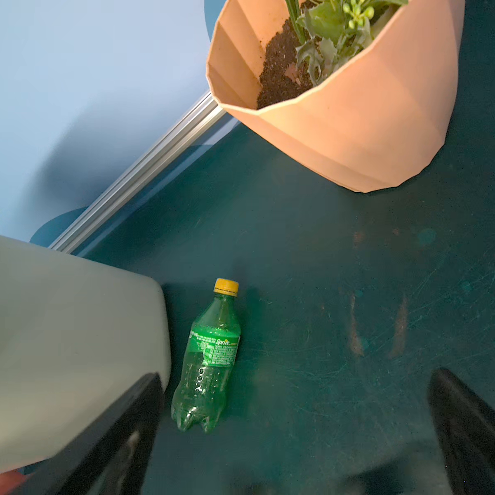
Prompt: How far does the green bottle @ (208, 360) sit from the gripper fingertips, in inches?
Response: 10.2 inches

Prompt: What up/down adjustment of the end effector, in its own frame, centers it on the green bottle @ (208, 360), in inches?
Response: down: 7.2 inches

